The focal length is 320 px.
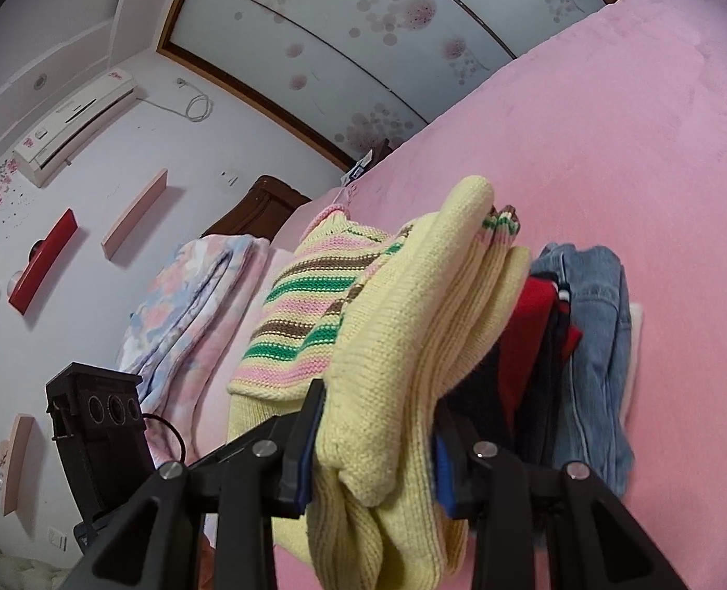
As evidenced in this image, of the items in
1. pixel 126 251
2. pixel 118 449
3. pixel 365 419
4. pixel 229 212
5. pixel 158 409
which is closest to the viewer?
pixel 365 419

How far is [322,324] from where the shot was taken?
5.10 inches

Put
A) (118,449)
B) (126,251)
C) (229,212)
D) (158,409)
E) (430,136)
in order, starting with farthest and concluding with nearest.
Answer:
(229,212)
(126,251)
(430,136)
(158,409)
(118,449)

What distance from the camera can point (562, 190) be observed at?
390mm

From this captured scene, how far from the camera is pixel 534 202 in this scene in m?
0.43

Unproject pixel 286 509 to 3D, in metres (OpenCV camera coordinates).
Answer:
(-0.018, 0.049, 0.059)

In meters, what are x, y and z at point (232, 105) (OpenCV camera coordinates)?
(-0.892, -1.281, 1.739)

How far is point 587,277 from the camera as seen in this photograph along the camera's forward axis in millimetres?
190

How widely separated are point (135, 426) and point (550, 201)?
1.802 feet

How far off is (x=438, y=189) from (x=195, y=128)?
1.62 meters

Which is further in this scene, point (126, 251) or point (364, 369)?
point (126, 251)

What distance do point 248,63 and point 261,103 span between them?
0.33 meters

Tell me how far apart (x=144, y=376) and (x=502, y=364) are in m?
0.68

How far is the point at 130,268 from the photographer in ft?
3.78

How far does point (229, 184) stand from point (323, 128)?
0.81m

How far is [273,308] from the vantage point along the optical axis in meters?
0.16

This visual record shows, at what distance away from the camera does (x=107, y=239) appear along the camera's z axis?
0.99 m

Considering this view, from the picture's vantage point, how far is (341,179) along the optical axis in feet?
7.00

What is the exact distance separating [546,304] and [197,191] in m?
1.71

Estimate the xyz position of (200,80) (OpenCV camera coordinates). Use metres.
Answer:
(-1.134, -1.487, 1.621)

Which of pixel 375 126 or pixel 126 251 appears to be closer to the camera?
pixel 126 251

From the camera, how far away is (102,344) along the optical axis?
38.79 inches

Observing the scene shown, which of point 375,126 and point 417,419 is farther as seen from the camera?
point 375,126
